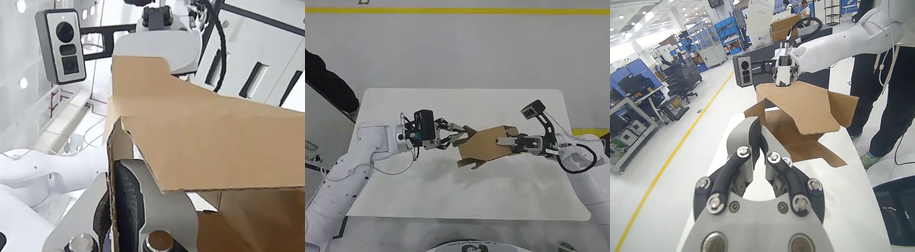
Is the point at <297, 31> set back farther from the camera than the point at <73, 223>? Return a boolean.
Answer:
true
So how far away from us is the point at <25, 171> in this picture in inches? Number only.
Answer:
19.8
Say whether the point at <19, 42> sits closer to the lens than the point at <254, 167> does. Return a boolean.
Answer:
false
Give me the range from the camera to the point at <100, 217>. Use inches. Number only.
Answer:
3.9
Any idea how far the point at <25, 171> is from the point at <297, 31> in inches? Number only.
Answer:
32.8
